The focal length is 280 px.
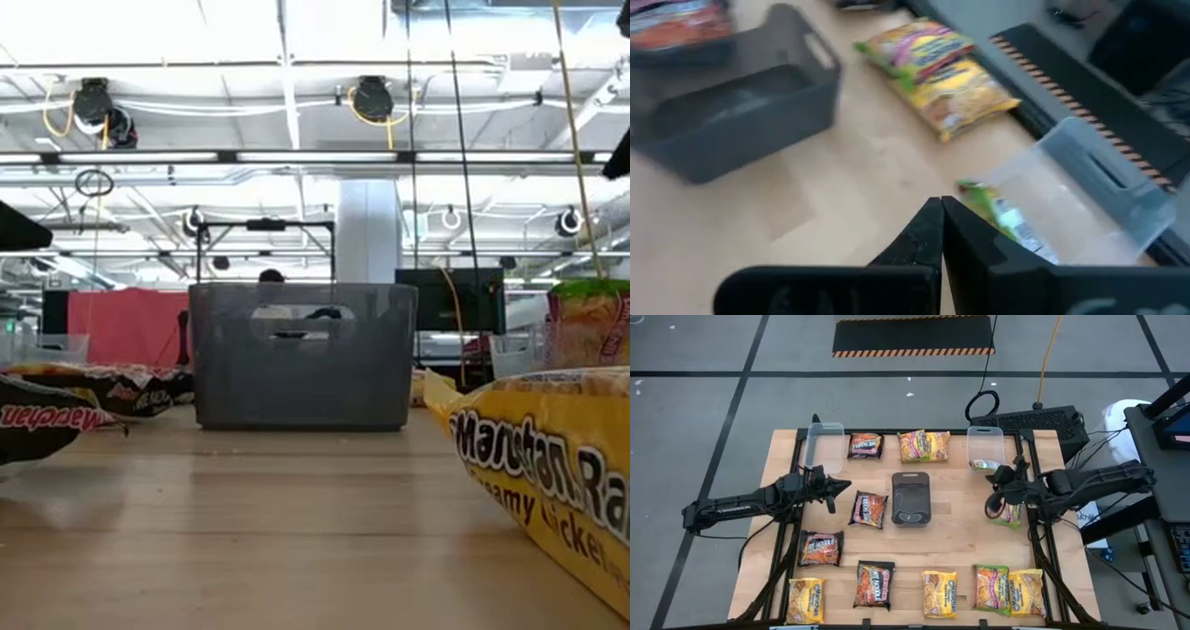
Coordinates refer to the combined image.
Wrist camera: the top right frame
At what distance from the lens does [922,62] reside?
0.365 meters

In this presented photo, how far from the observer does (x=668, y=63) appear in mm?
315

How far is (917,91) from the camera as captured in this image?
37.4 cm

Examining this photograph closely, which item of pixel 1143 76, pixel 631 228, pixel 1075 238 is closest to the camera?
pixel 631 228

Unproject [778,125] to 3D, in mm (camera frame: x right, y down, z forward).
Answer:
(-133, -34, 283)

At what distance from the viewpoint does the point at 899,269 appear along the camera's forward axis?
3.5 cm

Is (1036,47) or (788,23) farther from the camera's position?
(1036,47)

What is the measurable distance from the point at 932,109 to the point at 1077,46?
7.789 ft

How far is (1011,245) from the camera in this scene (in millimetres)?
67

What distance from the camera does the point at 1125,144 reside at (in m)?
1.684

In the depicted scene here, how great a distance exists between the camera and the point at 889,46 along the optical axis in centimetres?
38.6

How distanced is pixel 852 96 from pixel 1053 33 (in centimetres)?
237.8

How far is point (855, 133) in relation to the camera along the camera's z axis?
35.1 centimetres

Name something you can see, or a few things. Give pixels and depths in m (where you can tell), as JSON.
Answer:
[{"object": "green-edged packet", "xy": [1002, 215], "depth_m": 0.236}, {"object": "dark grey rectangular plastic tray", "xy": [726, 110]}, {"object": "clear plastic tub", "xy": [1085, 189]}]

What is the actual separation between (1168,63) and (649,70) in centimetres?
245.0

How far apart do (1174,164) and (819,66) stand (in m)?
2.142

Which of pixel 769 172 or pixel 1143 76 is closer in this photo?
pixel 769 172

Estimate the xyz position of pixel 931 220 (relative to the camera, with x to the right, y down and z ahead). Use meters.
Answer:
(0.006, 0.017, 0.082)
